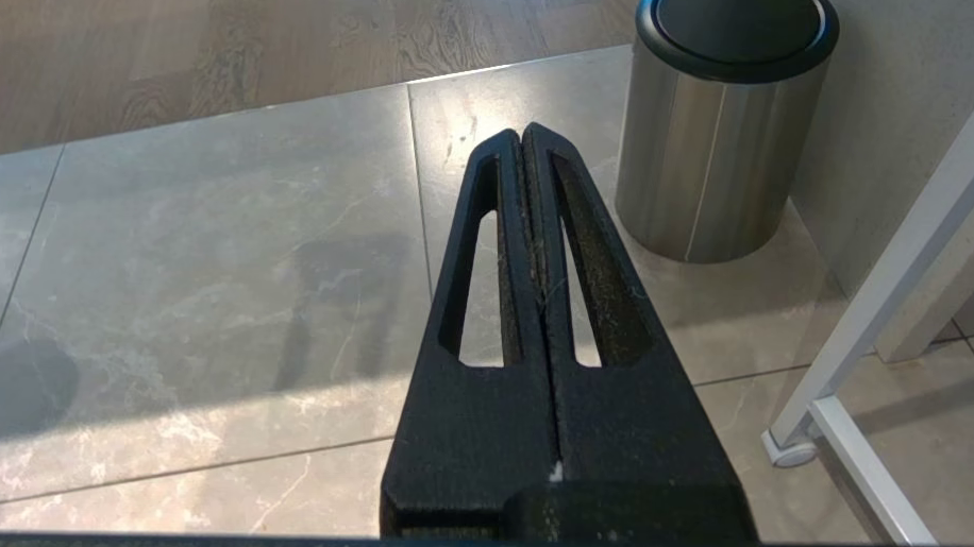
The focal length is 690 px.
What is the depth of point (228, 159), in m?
1.085
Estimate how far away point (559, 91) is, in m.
1.102
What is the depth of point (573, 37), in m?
1.189
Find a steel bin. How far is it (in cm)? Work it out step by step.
Pixel: (719, 110)
Opposite edges: (628, 84), (805, 140)
Apparent span = √((805 − 628)² + (140 − 84)²) = 186 px
True span ≈ 20.1 cm
Depth = focal length × true span / apparent span = 690 × 20.1 / 186 = 74.6 cm
